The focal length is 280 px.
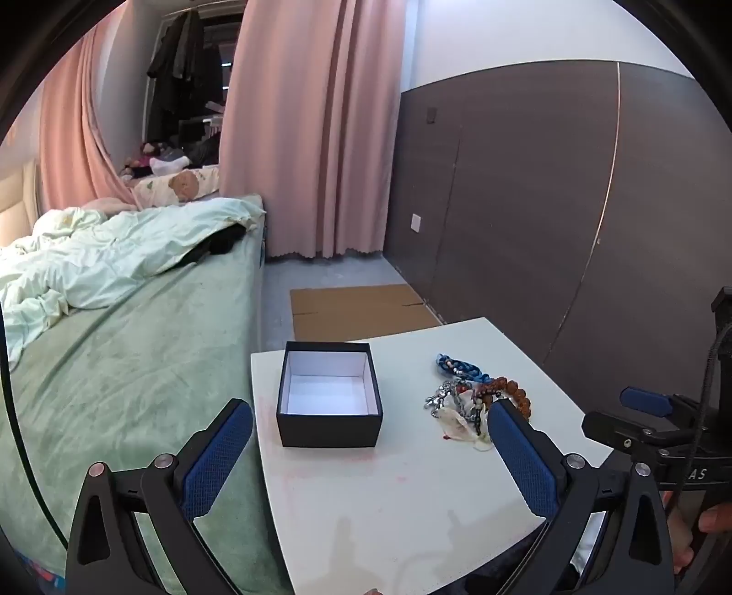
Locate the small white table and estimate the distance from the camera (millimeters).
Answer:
(390, 494), 241 millimeters

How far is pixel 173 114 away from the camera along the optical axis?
50.52 inches

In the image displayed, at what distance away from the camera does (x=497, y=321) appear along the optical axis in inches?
37.92

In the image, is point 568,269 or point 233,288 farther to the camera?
point 568,269

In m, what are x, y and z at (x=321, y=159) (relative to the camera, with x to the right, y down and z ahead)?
(-0.270, -0.911, 1.427)

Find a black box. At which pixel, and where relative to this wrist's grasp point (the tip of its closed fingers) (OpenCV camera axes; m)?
[328, 398], offset (-0.049, 0.065, 0.211)

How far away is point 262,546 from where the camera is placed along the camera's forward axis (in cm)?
18.4

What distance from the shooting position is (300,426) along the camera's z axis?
25.6 cm

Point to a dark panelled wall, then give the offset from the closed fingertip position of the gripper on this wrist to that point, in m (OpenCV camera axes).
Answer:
[548,207], offset (0.540, -0.368, 0.542)

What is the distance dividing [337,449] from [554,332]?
2.411ft

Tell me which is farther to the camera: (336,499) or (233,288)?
(233,288)

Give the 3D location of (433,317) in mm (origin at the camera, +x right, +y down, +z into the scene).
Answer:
(319, -2, 1360)

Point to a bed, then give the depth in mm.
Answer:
(128, 365), 319 mm

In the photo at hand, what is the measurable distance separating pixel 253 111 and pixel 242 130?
125 mm

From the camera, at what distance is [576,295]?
626 millimetres

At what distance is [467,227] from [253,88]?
4.563 ft

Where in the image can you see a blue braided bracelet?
(460, 367)

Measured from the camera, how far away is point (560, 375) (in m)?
0.690

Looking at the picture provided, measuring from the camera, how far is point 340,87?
118.0 centimetres

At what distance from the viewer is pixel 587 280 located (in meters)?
0.583

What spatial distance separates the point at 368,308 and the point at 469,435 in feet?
3.572

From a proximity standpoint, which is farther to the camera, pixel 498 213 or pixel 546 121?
pixel 498 213
